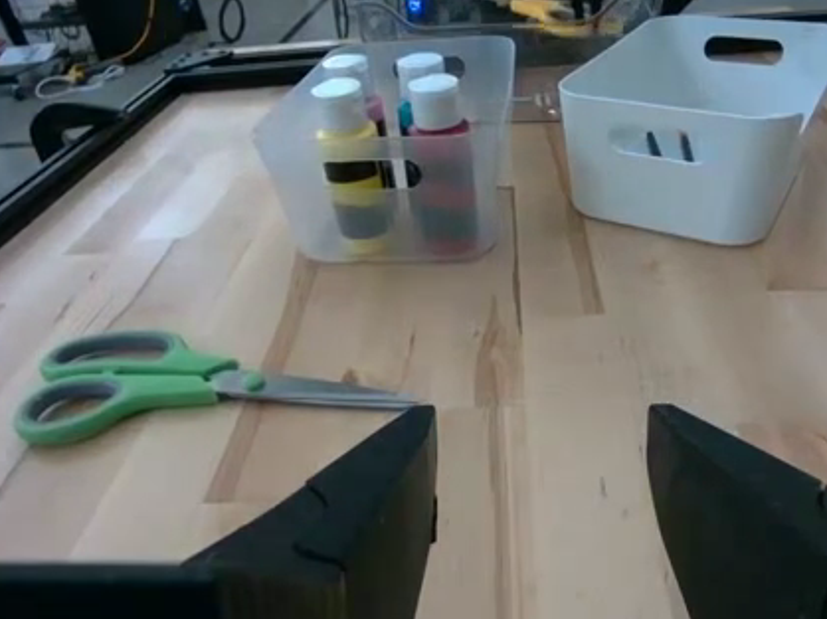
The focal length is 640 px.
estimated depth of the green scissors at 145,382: 0.305 meters.
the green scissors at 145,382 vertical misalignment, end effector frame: Down 0.079 meters.
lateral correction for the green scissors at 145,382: Left.
